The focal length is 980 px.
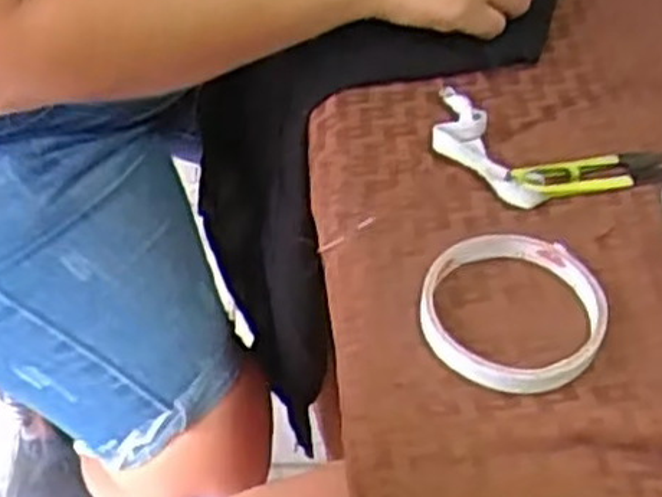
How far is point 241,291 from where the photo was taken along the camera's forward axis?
913 mm

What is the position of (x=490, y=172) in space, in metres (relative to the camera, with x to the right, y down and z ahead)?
(0.084, -0.040, 0.520)

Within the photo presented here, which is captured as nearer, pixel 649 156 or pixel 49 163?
pixel 649 156

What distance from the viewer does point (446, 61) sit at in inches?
23.32

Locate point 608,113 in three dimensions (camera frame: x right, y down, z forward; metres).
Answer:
(0.159, -0.078, 0.569)

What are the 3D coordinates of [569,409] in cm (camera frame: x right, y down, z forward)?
(10.3, 6.9, 42.6)

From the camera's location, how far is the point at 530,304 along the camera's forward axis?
47.3 cm

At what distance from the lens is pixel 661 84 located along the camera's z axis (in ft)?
1.88

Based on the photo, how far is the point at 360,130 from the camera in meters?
0.55

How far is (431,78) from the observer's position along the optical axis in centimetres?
59.2

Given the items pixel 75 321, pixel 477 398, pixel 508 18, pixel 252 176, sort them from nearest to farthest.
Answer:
pixel 477 398 → pixel 508 18 → pixel 75 321 → pixel 252 176

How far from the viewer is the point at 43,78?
52.7 centimetres

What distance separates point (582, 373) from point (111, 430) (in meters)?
0.36

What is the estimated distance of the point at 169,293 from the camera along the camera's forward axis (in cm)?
69.4

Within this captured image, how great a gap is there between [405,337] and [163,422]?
0.28m

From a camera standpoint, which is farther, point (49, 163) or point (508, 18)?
point (49, 163)

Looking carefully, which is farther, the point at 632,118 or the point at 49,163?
the point at 49,163

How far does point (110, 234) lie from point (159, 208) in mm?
44

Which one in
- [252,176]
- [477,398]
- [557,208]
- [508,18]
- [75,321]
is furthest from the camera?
[252,176]

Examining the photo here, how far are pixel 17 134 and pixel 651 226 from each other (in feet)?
1.40

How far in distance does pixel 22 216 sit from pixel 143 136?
0.395 ft

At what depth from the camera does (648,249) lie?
1.635 ft

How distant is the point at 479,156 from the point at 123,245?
0.910 feet
